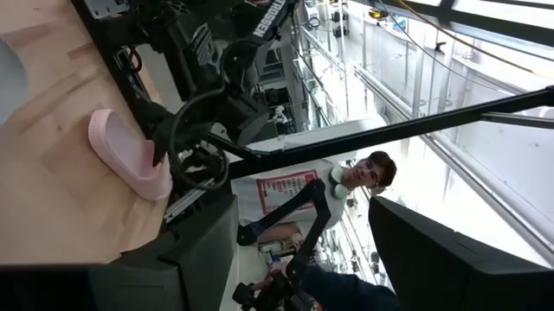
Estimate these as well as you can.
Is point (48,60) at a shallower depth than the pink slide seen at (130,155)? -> yes
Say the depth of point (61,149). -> around 0.384 metres
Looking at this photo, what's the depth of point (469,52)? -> around 2.666 metres
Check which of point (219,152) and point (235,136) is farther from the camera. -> point (219,152)
